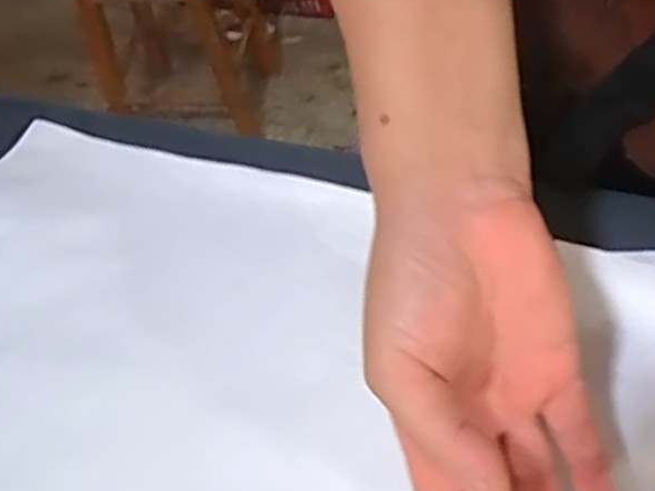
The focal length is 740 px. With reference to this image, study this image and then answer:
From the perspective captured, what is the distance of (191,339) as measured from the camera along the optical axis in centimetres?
39.1

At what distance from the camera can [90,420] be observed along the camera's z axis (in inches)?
14.60

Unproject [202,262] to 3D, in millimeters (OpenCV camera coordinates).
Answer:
(-65, 11, 418)

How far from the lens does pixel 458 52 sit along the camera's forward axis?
0.274 meters

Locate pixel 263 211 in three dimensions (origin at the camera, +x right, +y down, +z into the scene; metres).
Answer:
(-0.033, -0.017, 0.423)

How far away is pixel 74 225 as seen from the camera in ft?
1.457

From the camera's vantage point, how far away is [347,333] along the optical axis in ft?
1.179

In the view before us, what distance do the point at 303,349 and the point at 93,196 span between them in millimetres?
168

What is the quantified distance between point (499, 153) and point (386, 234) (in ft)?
0.170

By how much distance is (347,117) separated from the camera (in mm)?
1676

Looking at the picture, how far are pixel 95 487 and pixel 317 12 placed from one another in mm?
1724

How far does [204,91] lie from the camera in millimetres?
1891

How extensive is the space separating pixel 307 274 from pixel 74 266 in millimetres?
131

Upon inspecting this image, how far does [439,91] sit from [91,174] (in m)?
0.263

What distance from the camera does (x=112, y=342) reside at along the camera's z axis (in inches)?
15.74

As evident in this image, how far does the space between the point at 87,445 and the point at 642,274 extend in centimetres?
28.4

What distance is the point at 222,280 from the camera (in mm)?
407

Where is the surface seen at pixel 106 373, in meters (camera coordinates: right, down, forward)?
(-0.109, 0.067, 0.388)
